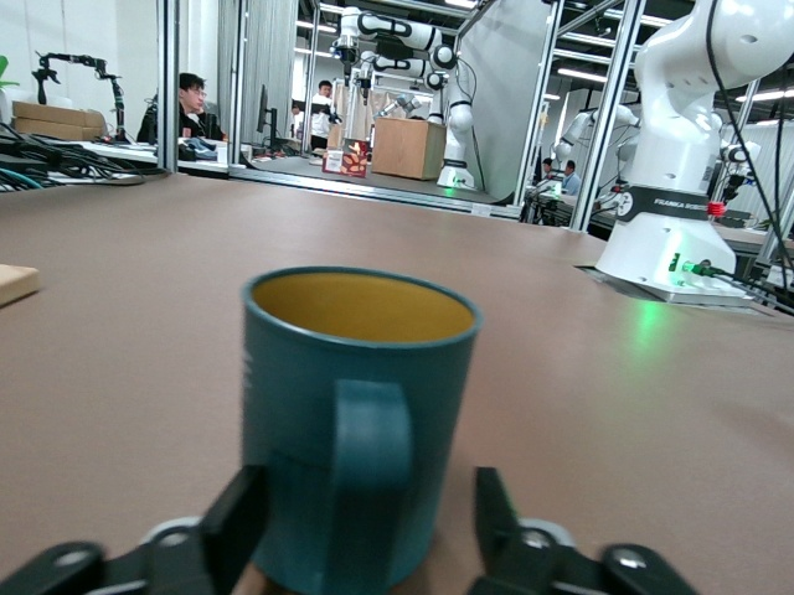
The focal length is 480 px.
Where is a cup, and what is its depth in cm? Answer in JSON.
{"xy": [359, 373], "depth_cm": 12.1}
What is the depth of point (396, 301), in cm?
19.1
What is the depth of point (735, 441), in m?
0.299
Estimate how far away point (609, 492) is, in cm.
23.1
